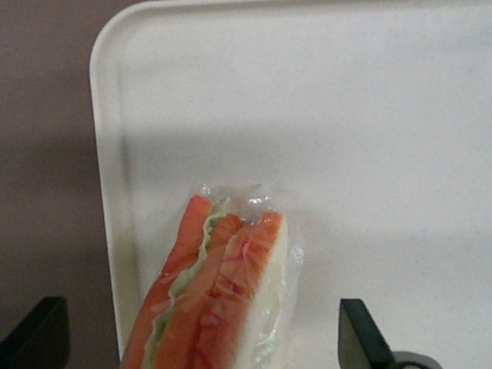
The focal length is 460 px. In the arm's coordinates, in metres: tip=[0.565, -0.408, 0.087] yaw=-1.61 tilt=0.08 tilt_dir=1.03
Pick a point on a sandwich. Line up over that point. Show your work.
Sandwich: pixel (215, 330)
Going straight down, the gripper lands at: (210, 294)
Gap right in the image ≈ 0.003 m
Gap up in the image ≈ -0.009 m
Image right, in the arm's axes = (cos(yaw), sin(yaw)) = (cos(-1.61), sin(-1.61)) = (-0.039, -0.999)
Image up, in the arm's axes = (-sin(yaw), cos(yaw)) = (0.999, -0.039)
Move = gap right · image right + gap up · image up = 0.003 · (-0.039, -0.999) + (-0.009) · (0.999, -0.039) = (-0.009, -0.003) m
New position = tip + move = (0.565, -0.408) + (-0.009, -0.003) = (0.556, -0.411) m
Distance to move = √((-0.009)² + (-0.003)²) = 0.009 m
Already lined up (within 0.02 m)? 0.009 < 0.02, so yes
